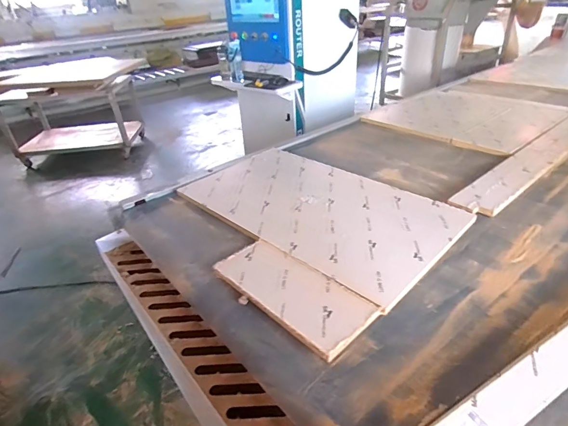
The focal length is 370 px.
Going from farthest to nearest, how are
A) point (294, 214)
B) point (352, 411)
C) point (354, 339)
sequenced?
point (294, 214) > point (354, 339) > point (352, 411)

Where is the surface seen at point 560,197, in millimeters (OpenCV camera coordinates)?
(868, -48, 1148)

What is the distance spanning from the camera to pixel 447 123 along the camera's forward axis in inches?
69.61

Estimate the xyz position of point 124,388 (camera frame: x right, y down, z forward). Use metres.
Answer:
(-0.805, 0.883, 1.840)

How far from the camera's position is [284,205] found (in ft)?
3.739

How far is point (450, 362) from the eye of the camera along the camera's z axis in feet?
2.143

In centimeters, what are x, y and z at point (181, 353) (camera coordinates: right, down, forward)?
(-25.0, 34.5, 89.5)

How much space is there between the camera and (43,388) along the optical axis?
6.254 feet

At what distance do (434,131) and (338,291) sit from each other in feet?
3.919

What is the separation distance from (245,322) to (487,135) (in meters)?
1.409

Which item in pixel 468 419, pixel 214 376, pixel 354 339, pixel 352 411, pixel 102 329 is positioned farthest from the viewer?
pixel 102 329

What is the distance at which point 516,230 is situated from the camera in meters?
0.995

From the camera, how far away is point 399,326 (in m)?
0.732

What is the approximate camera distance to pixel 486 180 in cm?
121.5

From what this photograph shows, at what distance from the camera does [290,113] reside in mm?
2630

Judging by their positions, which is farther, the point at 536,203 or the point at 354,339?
the point at 536,203

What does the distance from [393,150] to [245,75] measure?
138.2 cm

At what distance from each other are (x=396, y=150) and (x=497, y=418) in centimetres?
117.2

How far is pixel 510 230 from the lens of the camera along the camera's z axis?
3.266ft

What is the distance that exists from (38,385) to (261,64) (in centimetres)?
228.5

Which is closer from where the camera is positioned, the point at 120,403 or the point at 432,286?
the point at 432,286

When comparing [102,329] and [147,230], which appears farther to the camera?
[102,329]

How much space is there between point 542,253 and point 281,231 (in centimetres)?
65.9
